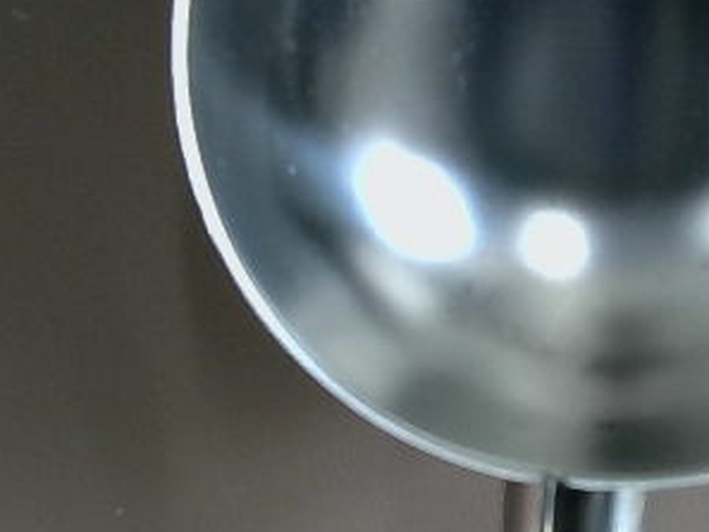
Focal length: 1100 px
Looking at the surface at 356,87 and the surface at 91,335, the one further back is the surface at 91,335.
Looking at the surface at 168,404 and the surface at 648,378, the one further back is the surface at 168,404.
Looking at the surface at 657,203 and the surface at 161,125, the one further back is the surface at 161,125.
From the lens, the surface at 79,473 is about 18 centimetres away.
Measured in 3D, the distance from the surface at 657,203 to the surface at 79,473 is 10 centimetres.
